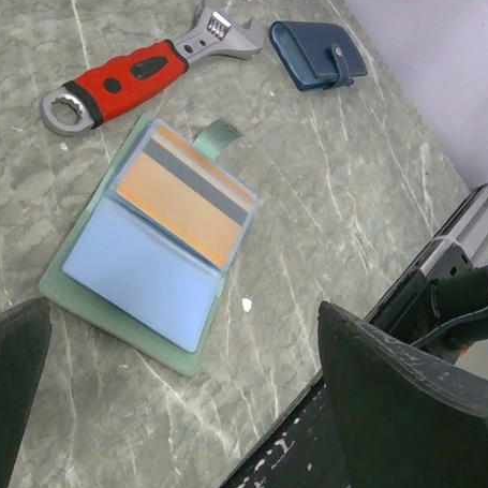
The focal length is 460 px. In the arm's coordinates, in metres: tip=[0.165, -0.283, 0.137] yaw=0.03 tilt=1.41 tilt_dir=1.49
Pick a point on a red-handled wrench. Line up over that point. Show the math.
Red-handled wrench: at (118, 85)
Where the gripper would land: (61, 381)
Error right in the image ~ 0.002 m
Error up in the image ~ 0.196 m
Image right, in the arm's axes = (cos(yaw), sin(yaw)) = (cos(0.03), sin(0.03)) = (1.000, 0.030)
Image up, in the arm's axes = (-sin(yaw), cos(yaw)) = (-0.030, 1.000)
Move = error right * image right + error up * image up = 0.002 * (1.000, 0.030) + 0.196 * (-0.030, 1.000) = (-0.004, 0.196) m
New position = tip + move = (0.165, -0.283) + (-0.004, 0.196) = (0.161, -0.087) m
Distance to move = sqrt((-0.004)**2 + 0.196**2) = 0.196 m
Lined up before moving (within 0.02 m)? 0.196 >= 0.02, so no
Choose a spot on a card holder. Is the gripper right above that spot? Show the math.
Card holder: at (314, 47)
Where the gripper would land: (61, 381)
Error right in the image ~ 0.190 m
Error up in the image ~ 0.346 m
Image right, in the arm's axes = (cos(yaw), sin(yaw)) = (cos(0.03), sin(0.03)) = (1.000, 0.030)
Image up, in the arm's axes = (-sin(yaw), cos(yaw)) = (-0.030, 1.000)
Move = error right * image right + error up * image up = 0.190 * (1.000, 0.030) + 0.346 * (-0.030, 1.000) = (0.180, 0.352) m
New position = tip + move = (0.165, -0.283) + (0.180, 0.352) = (0.345, 0.069) m
Distance to move = sqrt(0.180**2 + 0.352**2) = 0.395 m
Lined up (within 0.02 m)? 0.395 >= 0.02, so no
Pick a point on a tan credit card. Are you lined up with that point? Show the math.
Tan credit card: at (175, 187)
Where the gripper would land: (61, 381)
Error right in the image ~ 0.048 m
Error up in the image ~ 0.128 m
Image right, in the arm's axes = (cos(yaw), sin(yaw)) = (cos(0.03), sin(0.03)) = (1.000, 0.030)
Image up, in the arm's axes = (-sin(yaw), cos(yaw)) = (-0.030, 1.000)
Move = error right * image right + error up * image up = 0.048 * (1.000, 0.030) + 0.128 * (-0.030, 1.000) = (0.044, 0.129) m
New position = tip + move = (0.165, -0.283) + (0.044, 0.129) = (0.209, -0.154) m
Distance to move = sqrt(0.044**2 + 0.129**2) = 0.136 m
Lined up (within 0.02 m)? 0.136 >= 0.02, so no
